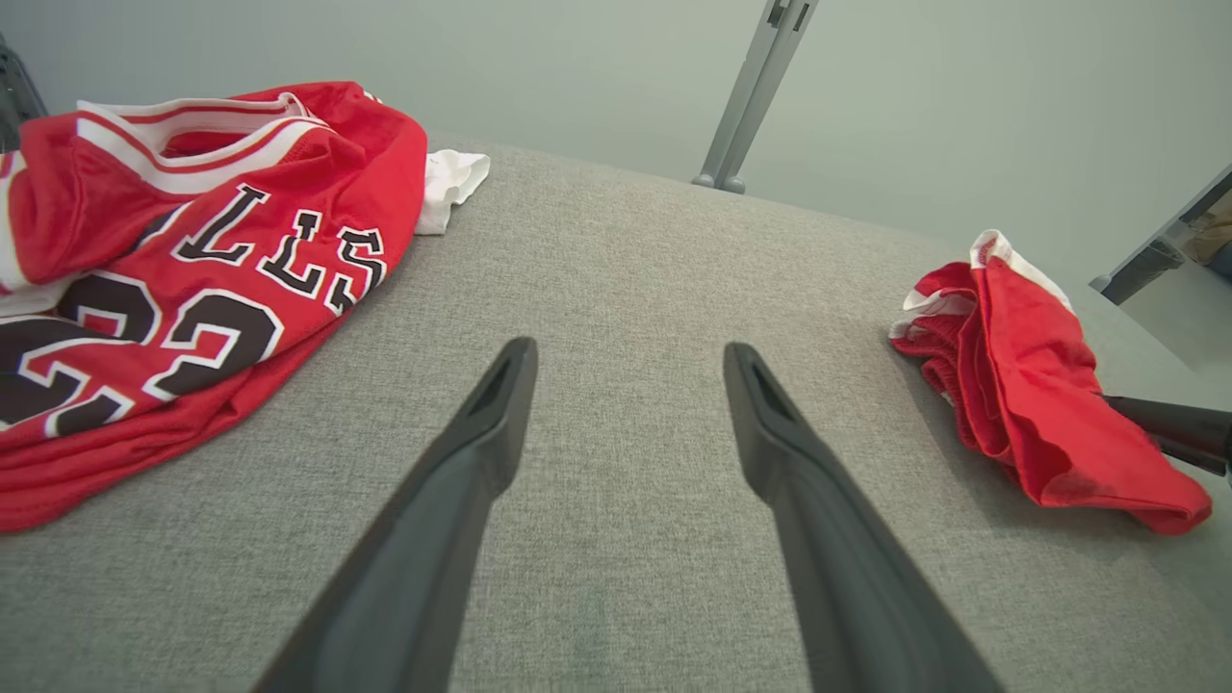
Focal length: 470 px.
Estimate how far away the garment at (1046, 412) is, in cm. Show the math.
Physical size ~ 14.2 cm
Opposite edges: (941, 267), (1115, 507)
Size in pixels = sqrt((1115 - 941)**2 + (507 - 267)**2) = 296 px
Distance from the camera = focal length * physical size / size in pixels = 470 * 14.2 / 296 = 22.5 cm
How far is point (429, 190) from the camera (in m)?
0.255
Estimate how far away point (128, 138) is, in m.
0.170
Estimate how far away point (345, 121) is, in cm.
29.4
